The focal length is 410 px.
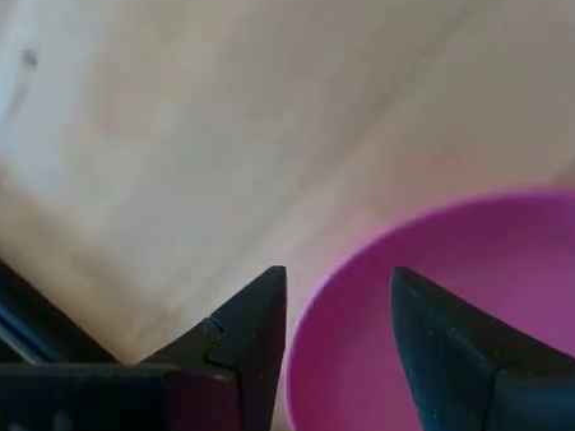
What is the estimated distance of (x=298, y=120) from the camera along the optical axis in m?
0.176

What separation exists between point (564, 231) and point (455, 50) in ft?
0.264

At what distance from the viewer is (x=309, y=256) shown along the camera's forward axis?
0.196m

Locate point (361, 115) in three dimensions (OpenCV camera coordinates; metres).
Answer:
(0.031, -0.041, 0.168)

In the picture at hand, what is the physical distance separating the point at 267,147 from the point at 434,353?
0.414ft

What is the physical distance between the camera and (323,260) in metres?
0.194

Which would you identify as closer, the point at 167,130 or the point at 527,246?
the point at 527,246

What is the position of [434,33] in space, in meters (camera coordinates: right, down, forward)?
(0.055, -0.068, 0.152)

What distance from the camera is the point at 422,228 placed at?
0.532ft

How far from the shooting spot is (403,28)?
154 millimetres

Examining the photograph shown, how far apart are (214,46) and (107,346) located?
0.184 m

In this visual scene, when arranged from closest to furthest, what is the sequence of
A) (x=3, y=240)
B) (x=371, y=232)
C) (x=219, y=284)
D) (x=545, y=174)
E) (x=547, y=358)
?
1. (x=547, y=358)
2. (x=545, y=174)
3. (x=371, y=232)
4. (x=219, y=284)
5. (x=3, y=240)

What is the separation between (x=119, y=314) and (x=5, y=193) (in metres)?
0.091

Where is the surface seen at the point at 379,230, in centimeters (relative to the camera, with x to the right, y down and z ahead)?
(4.1, 0.6, 18.2)

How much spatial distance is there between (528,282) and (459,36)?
4.07 inches

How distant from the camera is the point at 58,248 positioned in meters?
0.237

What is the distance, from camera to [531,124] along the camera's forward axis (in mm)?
152

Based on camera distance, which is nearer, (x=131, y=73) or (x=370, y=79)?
(x=370, y=79)

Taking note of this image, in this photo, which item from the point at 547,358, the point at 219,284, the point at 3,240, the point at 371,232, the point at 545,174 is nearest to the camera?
the point at 547,358

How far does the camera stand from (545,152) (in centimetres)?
15.4

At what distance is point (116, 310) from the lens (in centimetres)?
24.0

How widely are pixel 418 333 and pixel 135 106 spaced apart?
16.6cm

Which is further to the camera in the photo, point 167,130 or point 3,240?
point 3,240
